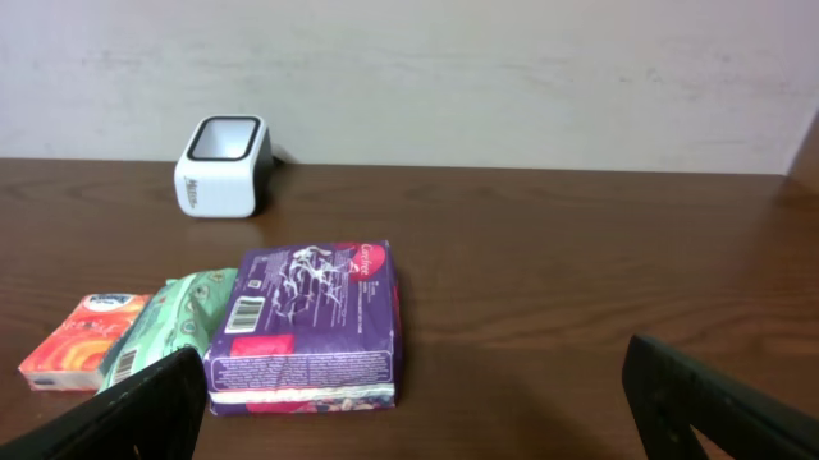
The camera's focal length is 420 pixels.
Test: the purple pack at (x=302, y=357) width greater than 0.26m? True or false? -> False
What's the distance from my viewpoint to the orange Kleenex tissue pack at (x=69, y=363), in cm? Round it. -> I'd estimate 27cm.
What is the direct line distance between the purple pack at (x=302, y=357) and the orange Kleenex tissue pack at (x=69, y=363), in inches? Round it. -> Straight line: 6in.
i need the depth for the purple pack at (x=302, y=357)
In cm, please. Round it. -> 24cm or so.
